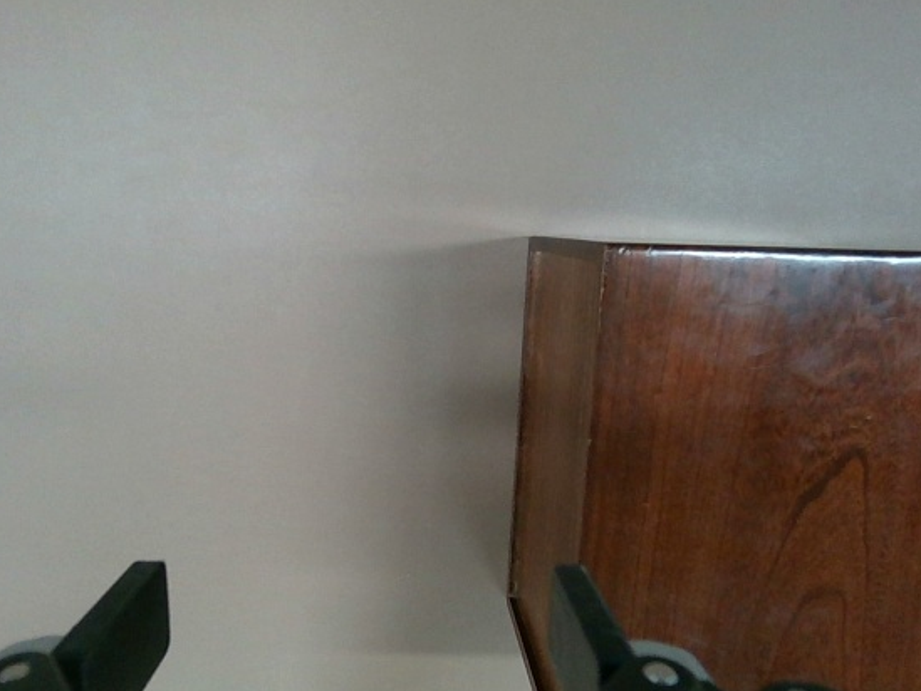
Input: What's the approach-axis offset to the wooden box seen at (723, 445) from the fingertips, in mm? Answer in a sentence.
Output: For the fingertips to be even with the wooden box, the arm must advance 211 mm.
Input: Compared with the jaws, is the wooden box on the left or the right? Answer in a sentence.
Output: To grasp the wooden box, the jaws have to slide right.
